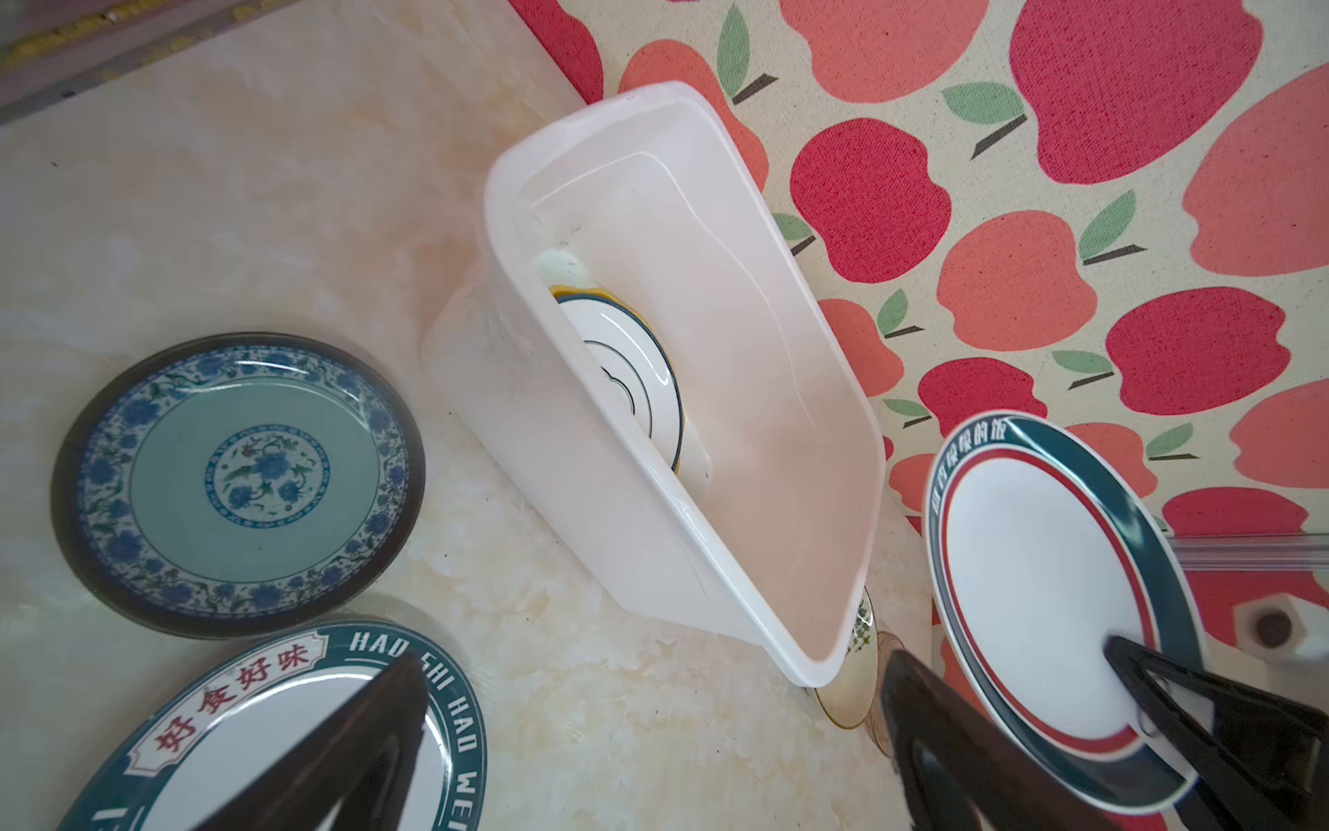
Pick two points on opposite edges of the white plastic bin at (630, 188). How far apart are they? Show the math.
Real span: about 30.7 cm
Opposite edges: (520, 144), (811, 685)
Span in pixels = sqrt((811 - 520)^2 + (685 - 144)^2) = 614 px
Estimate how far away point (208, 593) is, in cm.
23.4
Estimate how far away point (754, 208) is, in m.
0.340
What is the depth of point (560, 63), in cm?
49.1
